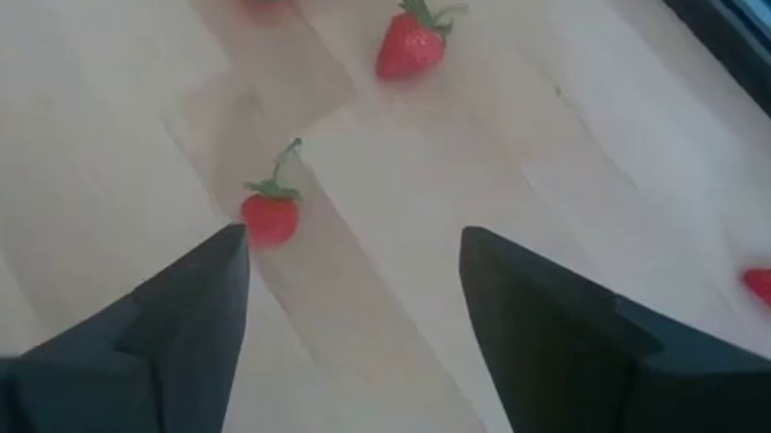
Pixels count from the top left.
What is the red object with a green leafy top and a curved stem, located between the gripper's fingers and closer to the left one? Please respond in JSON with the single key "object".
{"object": "strawberry"}
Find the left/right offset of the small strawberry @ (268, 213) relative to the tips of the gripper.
About 1.2 inches left.
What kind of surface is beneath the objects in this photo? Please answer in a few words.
A pale, wood-patterned surface.
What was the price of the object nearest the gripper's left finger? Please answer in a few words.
The photo cannot show that.
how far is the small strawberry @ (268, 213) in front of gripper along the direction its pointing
Close to 4.9 inches.
